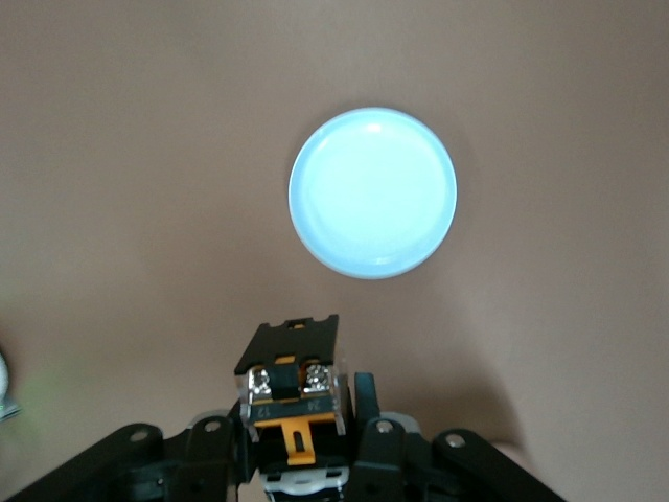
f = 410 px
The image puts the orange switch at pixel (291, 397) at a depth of 11.6 cm.
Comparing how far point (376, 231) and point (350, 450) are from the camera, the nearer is point (350, 450).
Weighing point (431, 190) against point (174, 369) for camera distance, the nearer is point (431, 190).
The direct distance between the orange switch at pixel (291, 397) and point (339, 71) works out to 40.3 cm.
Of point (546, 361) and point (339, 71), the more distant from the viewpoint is point (546, 361).
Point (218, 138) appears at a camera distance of 46.6 cm.
